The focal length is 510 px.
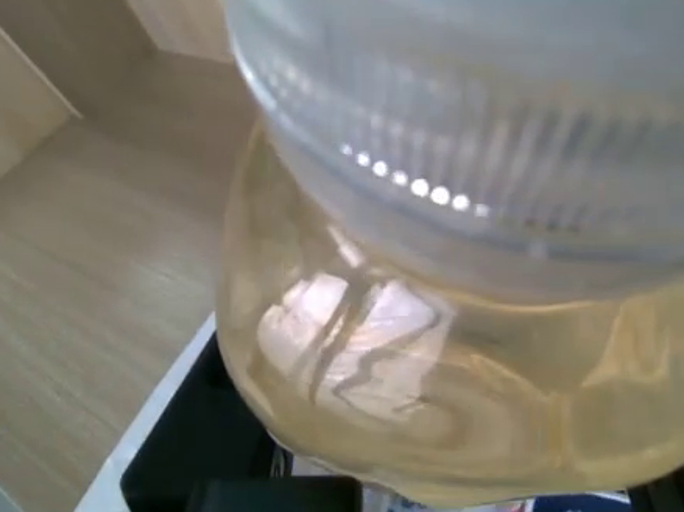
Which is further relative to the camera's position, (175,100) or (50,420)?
(175,100)

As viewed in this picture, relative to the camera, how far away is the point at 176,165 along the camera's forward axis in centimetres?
57.5

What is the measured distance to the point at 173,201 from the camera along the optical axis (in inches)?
21.24

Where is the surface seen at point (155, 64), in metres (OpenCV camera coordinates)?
(-0.250, -0.259, 0.716)

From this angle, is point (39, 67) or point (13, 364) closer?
point (13, 364)

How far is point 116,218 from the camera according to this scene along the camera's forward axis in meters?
0.551

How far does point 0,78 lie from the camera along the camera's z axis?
2.003 feet

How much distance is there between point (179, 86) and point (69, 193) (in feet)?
0.634

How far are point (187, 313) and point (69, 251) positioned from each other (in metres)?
0.180

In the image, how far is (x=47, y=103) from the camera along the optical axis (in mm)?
654

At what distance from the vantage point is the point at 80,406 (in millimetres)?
419

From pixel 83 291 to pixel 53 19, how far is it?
0.334 metres

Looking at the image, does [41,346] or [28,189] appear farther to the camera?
[28,189]

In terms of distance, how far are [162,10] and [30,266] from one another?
342 millimetres

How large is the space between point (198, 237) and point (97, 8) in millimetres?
352

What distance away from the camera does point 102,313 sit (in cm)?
47.5

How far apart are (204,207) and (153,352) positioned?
156 mm

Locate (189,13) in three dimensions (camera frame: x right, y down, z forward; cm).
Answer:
(-17.7, -28.6, 61.8)

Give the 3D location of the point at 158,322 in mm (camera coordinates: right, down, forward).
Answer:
(-154, 57, 449)

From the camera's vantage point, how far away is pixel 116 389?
419 millimetres

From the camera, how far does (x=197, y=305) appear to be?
447 mm
